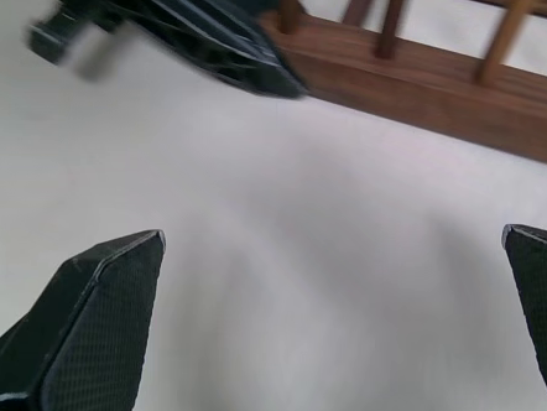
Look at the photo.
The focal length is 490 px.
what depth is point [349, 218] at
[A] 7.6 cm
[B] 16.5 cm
[B] 16.5 cm
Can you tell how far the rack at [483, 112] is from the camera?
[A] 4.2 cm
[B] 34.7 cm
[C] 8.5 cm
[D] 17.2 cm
[D] 17.2 cm
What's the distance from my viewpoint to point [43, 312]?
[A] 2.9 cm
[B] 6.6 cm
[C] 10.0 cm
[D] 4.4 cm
[B] 6.6 cm
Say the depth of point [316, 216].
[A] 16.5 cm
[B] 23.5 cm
[A] 16.5 cm
